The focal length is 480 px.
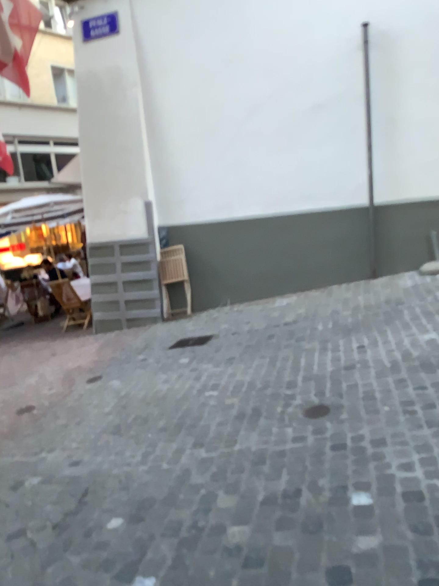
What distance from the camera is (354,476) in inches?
91.2

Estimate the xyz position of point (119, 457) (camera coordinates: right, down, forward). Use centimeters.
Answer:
(-64, 110, 311)

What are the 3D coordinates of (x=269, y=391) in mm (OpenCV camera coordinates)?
(380, 776, 3580)

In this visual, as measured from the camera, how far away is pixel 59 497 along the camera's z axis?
2.81m

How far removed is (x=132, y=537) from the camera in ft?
7.36

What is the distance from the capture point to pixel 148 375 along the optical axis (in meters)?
4.70

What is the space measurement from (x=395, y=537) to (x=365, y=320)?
9.48ft

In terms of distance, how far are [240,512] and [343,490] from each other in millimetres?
489

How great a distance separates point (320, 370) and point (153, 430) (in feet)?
4.37

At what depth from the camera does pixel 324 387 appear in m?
3.40

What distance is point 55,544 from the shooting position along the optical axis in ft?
7.60

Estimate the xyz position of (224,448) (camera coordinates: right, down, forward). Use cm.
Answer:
(3, 97, 289)

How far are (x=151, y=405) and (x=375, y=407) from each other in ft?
5.88

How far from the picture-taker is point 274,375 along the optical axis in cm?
389

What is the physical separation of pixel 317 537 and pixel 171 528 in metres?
0.69

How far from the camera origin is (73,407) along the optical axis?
4.30 meters

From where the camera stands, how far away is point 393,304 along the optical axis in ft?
15.7
